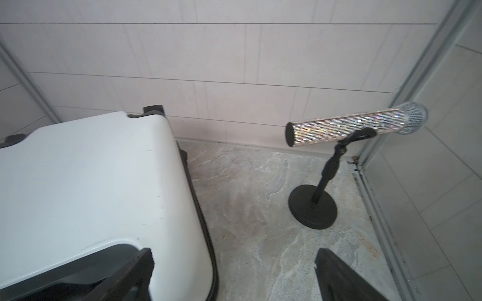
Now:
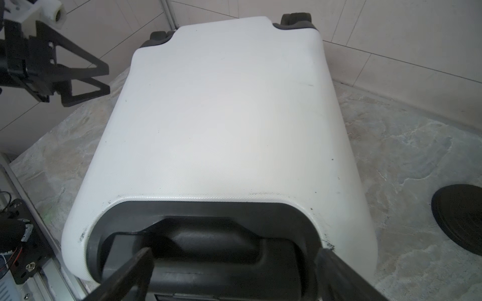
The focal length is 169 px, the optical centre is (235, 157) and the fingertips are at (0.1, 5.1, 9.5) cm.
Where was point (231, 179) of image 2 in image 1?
[66, 244]
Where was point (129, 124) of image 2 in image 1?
out of view
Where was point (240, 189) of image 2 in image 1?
[73, 249]
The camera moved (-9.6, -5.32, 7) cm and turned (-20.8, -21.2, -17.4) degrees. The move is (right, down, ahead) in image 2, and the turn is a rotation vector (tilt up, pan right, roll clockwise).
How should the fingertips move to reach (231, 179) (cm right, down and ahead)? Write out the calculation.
Same point in image 1: (66, 244)
Lens distortion: small
Without the rotation = (66, 244) rotated by (20.8, 21.2, 17.4) degrees = (161, 135)
Disparity in x = 161 - 231 = -70 px
Pixels from centre = 161 - 235 = -74 px
Depth = (focal length · move right - pixels from centre · move ahead) / disparity = (169 · (-9.6) - (-74) · 7) / (-70) = (-1622.4 - (-518)) / (-70) = -1104.4 / (-70) = 15.8 cm
Right of the camera = (x - centre x) · depth / focal length = (231 - 235) · 15.8 / 169 = -0.4 cm
Down from the camera = (y - centre y) · depth / focal length = (179 - 157) · 15.8 / 169 = 2.1 cm
From the fingertips = (right, down, depth) - fingertips = (-0.4, 2.1, 15.8) - (0.1, 5.1, 9.5) = (-0.5, -3.0, 6.3) cm
Would the fingertips close on that exact spot? no
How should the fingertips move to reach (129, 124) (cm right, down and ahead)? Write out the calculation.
Same point in image 1: out of view, so can't triangulate
Depth by eye ≈ 20.2 cm
Right of the camera ≈ -12.7 cm
Down from the camera ≈ -3.7 cm
From the fingertips = (right, down, depth) - fingertips = (-12.7, -3.7, 20.2) - (0.1, 5.1, 9.5) = (-12.8, -8.8, 10.7) cm
Would the fingertips close on that exact spot? no
